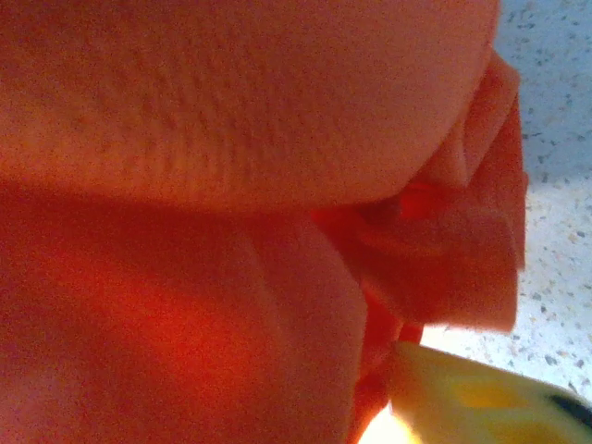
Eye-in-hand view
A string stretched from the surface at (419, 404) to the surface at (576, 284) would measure 12.2 cm.
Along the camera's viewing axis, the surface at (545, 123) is 16.0 cm out.
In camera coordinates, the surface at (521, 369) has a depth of 15.5 cm.
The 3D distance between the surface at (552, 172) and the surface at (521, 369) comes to 8.7 cm.
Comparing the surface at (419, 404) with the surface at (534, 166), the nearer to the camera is the surface at (419, 404).
